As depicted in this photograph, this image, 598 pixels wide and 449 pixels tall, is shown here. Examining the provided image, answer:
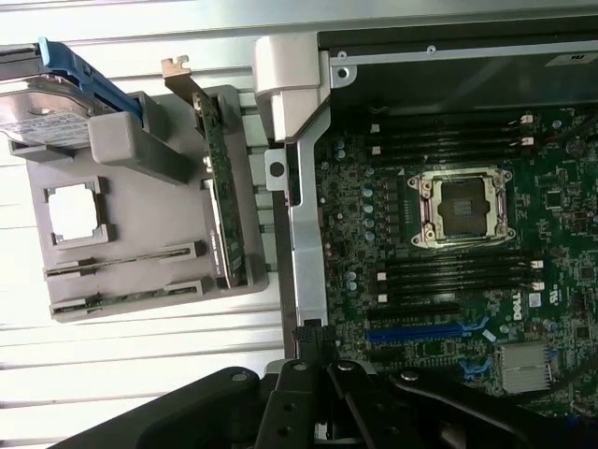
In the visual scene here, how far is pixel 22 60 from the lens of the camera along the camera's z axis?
8.40 inches

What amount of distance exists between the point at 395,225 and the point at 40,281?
363 millimetres

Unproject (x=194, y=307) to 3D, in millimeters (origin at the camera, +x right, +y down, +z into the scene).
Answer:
(-105, 79, 374)

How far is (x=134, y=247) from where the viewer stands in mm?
361

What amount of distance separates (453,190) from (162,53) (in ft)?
1.056

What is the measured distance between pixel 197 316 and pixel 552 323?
34.9 centimetres

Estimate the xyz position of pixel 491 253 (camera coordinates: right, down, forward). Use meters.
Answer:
(0.188, 0.024, 0.356)

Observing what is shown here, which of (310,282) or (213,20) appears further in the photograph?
(213,20)

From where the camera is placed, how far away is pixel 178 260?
0.345 meters

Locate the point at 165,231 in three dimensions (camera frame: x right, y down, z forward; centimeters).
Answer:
(-13.0, 0.2, 36.1)

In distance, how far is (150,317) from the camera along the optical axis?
1.229 feet

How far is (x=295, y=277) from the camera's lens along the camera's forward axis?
0.670 feet

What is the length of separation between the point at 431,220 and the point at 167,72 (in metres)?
0.259

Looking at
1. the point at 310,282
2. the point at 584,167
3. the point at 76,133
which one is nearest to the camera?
the point at 310,282

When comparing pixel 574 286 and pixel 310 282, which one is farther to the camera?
pixel 574 286

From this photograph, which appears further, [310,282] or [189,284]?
[189,284]

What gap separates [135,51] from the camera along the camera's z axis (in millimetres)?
372

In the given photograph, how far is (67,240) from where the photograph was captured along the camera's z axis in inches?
13.80

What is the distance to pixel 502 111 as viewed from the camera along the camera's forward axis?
1.151ft

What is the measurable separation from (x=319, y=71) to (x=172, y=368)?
32.0cm

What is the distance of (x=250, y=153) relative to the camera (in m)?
0.377

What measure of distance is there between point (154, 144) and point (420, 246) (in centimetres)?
25.3

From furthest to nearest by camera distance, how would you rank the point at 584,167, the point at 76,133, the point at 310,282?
the point at 584,167 → the point at 76,133 → the point at 310,282
